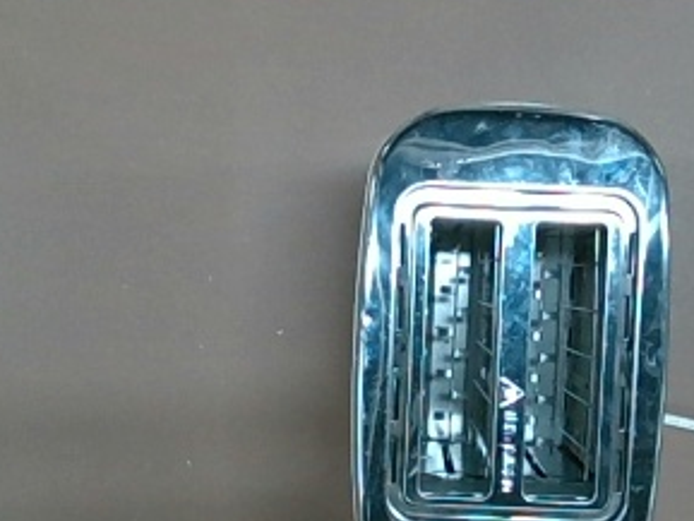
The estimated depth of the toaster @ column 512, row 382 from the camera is 46.0 cm.
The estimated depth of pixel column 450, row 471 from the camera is 49.0 cm.
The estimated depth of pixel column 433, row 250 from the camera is 47.5 cm.
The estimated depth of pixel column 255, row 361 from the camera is 64.1 cm.
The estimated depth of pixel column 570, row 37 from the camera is 63.1 cm.
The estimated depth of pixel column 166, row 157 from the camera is 64.6 cm.
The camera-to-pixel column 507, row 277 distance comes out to 45.6 cm.
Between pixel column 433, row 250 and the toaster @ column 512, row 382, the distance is 7.8 cm.
